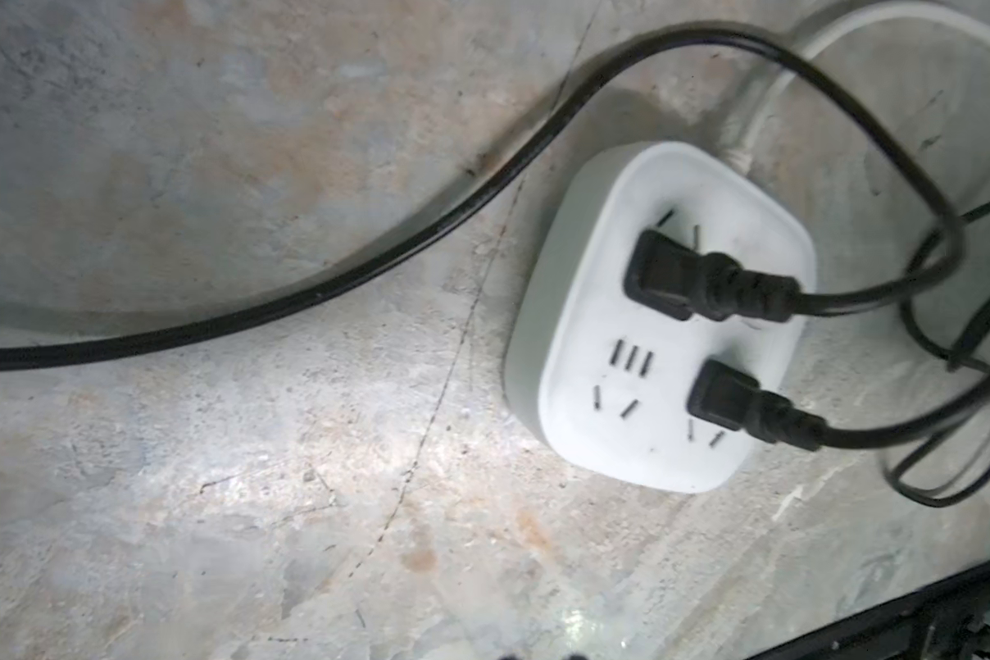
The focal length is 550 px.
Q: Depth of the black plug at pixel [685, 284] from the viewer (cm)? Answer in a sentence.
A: The range from the camera to the black plug at pixel [685, 284] is 15.4 cm.
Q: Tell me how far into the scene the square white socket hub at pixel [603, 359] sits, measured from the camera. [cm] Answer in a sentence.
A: The depth of the square white socket hub at pixel [603, 359] is 16.8 cm.
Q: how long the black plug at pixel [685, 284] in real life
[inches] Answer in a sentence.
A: The estimated length of the black plug at pixel [685, 284] is 1.9 in.
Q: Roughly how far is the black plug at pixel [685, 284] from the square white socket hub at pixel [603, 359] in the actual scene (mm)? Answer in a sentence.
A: The estimated distance from the square white socket hub at pixel [603, 359] to the black plug at pixel [685, 284] is 32 mm.
